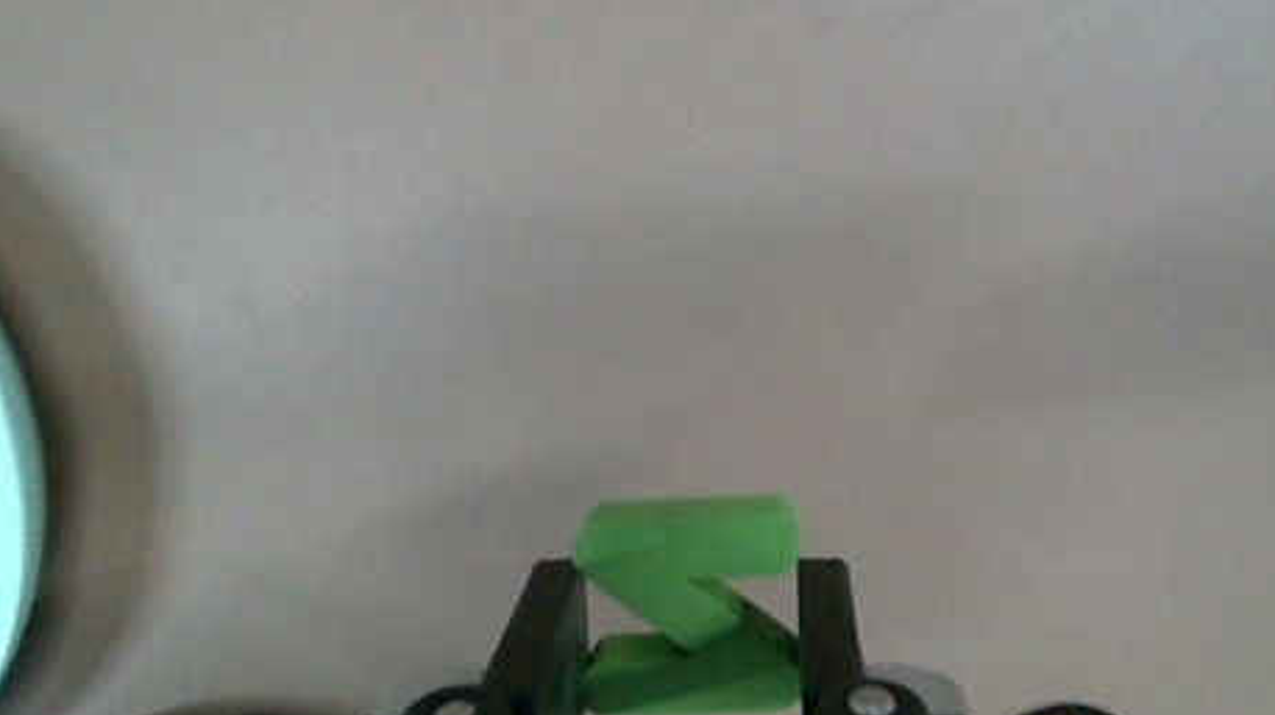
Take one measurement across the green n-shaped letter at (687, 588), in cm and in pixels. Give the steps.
True size ≈ 3.0 cm
Edge pixels: (684, 502), (693, 714)
Apparent size = √((693 − 684)² + (714 − 502)²) = 212 px
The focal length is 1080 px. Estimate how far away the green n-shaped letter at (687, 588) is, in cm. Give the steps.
Distance from the camera = focal length × true size / apparent size = 1080 × 3.0 / 212 = 15.3 cm
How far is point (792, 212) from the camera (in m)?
0.254
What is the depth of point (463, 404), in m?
0.268
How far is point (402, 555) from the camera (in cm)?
27.5
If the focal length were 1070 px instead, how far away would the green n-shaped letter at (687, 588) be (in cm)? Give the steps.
Distance from the camera = focal length × true size / apparent size = 1070 × 3.0 / 212 = 15.1 cm
